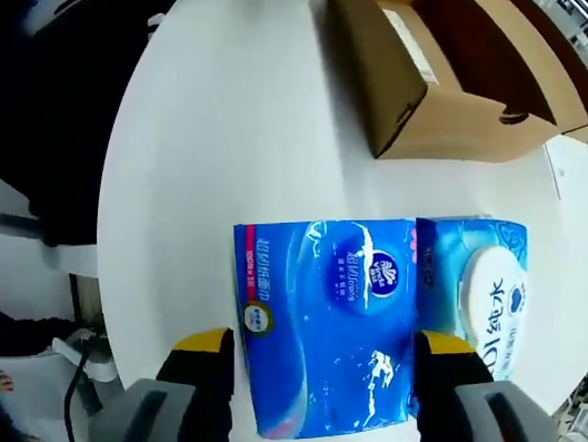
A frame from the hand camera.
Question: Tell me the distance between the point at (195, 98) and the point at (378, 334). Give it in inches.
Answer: around 9in

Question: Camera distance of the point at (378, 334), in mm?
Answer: around 100mm

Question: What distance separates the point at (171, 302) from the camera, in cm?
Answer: around 17cm

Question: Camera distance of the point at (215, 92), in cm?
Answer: around 19cm

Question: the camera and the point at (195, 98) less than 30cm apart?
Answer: yes

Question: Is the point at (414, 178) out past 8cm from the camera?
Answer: yes

